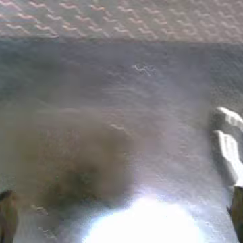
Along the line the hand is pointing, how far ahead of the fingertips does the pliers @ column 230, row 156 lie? about 4.8 inches
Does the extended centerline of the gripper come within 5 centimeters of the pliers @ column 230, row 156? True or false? false
